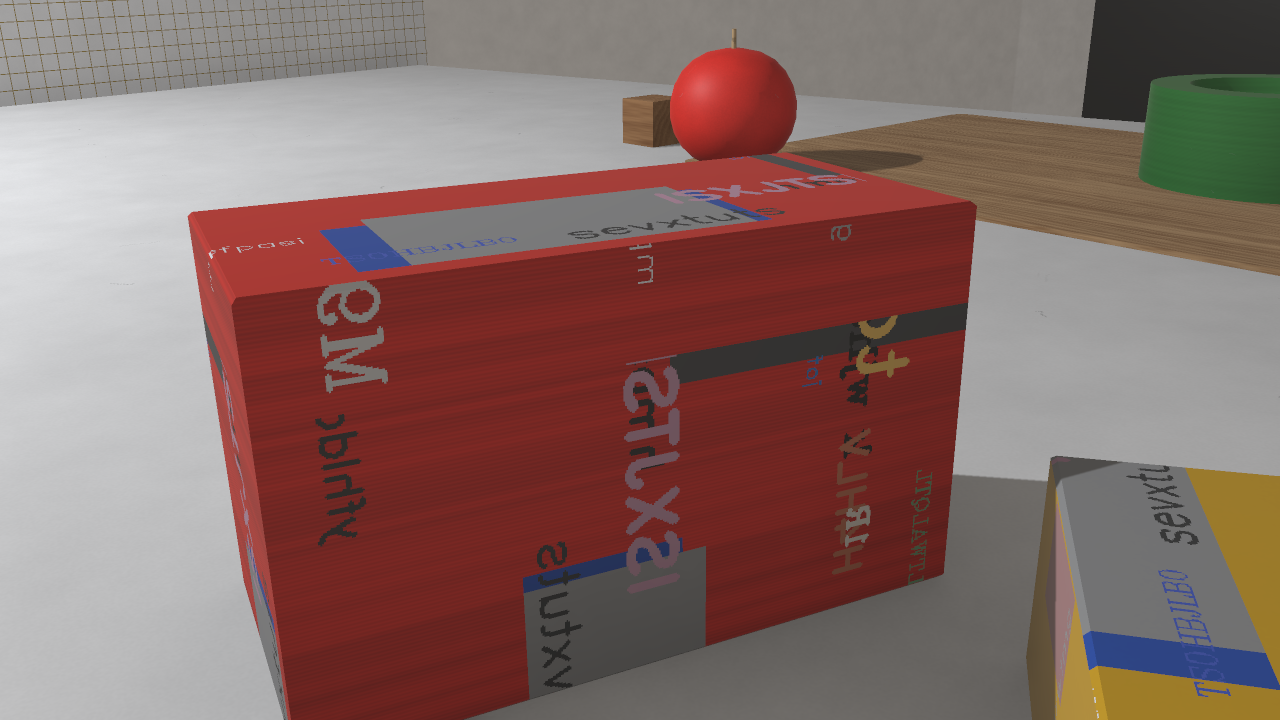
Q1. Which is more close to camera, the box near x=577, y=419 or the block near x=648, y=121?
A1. The box is closer.

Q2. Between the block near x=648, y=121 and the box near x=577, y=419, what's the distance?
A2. Close to 55.8 centimetres.

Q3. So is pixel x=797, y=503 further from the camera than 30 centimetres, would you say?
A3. nope

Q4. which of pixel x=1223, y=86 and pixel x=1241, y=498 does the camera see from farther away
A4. The more distant is pixel x=1223, y=86.

